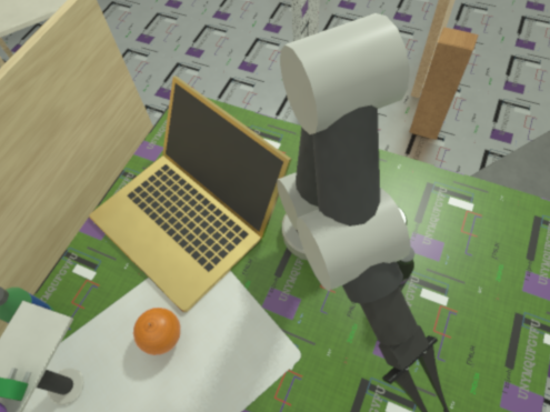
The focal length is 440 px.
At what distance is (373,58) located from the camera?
430 millimetres

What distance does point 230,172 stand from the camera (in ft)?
2.86

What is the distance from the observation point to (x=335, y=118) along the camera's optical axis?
450mm

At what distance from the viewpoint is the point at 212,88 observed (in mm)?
2293

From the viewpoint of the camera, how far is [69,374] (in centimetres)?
77.0

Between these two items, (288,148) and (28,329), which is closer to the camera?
(28,329)

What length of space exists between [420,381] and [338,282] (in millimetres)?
362

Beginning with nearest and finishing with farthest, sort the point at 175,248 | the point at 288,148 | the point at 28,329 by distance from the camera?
the point at 28,329, the point at 175,248, the point at 288,148

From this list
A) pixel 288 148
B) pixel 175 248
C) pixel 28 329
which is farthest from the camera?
pixel 288 148

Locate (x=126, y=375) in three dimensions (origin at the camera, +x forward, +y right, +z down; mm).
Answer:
(771, -263, 300)

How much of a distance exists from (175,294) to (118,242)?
171 millimetres

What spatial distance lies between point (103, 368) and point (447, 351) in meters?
0.61

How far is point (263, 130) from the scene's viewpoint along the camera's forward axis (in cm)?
103.5

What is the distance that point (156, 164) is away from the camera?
3.238 ft

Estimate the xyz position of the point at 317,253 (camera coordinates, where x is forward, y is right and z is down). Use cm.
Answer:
(50.3, 4.8, 5.5)

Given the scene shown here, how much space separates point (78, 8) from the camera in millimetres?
951

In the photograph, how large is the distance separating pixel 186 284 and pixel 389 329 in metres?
0.44

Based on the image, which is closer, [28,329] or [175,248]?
[28,329]

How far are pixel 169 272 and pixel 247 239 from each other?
0.538 ft

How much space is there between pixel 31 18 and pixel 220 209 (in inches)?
62.98

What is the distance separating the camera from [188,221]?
0.91 meters

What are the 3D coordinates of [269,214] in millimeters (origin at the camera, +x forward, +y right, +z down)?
(842, -11, 17)
